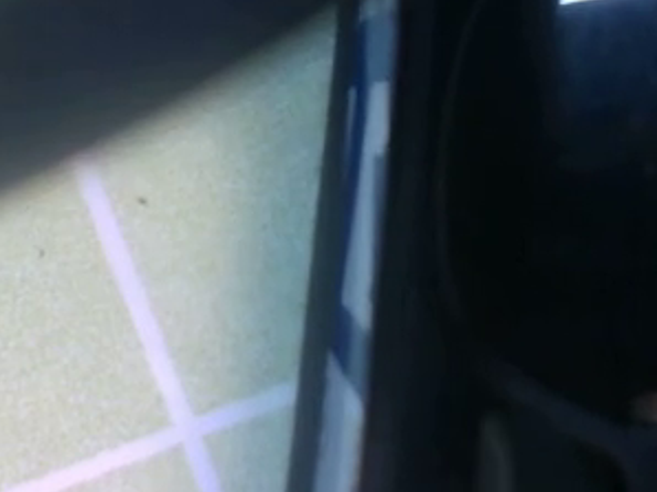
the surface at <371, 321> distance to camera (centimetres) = 16.7
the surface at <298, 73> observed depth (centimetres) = 16.7
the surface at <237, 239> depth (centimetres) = 16.8
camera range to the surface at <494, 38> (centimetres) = 16.2
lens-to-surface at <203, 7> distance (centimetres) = 16.5
